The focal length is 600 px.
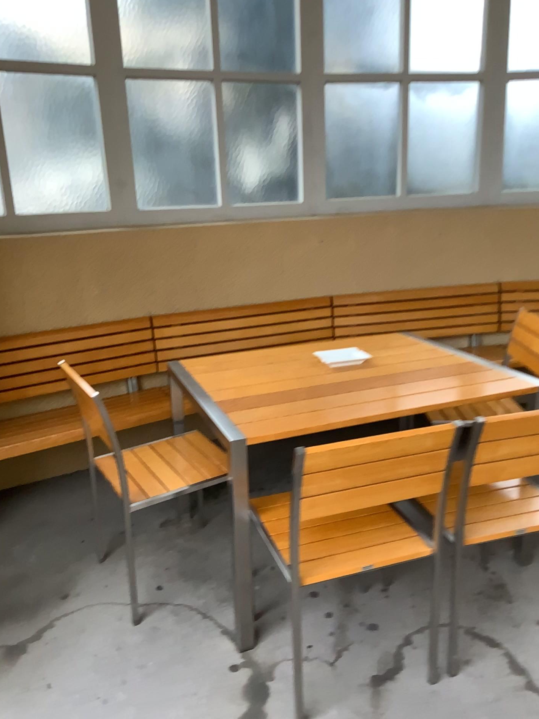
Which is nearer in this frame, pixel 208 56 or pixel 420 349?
pixel 420 349

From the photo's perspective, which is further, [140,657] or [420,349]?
[420,349]

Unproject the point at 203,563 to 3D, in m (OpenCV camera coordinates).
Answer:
(-0.26, 0.80, 2.37)

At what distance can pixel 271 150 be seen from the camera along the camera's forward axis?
347 cm

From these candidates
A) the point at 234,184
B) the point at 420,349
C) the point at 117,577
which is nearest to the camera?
the point at 117,577

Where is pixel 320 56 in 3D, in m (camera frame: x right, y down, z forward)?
(0.28, -1.70, 3.37)

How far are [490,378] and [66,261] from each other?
2024mm

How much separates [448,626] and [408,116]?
2850mm

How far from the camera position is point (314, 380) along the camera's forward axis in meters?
2.20

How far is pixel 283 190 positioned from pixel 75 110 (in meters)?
1.22

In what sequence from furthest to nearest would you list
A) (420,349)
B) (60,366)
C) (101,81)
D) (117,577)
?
(101,81) > (420,349) > (117,577) > (60,366)

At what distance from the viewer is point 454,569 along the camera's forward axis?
1836 mm

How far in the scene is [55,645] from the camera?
1.98 metres

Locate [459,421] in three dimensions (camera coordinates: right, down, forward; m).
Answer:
(0.54, 0.17, 1.71)

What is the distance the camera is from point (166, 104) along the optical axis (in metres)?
3.19

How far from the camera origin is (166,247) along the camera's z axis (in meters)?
3.19

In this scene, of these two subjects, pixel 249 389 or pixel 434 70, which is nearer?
pixel 249 389

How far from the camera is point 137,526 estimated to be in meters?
2.61

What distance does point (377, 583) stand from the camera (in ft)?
7.35

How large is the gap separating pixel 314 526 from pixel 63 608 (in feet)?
3.30

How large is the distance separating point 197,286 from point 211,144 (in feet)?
2.62

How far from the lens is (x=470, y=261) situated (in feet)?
12.3

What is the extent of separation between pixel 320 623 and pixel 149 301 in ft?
6.09
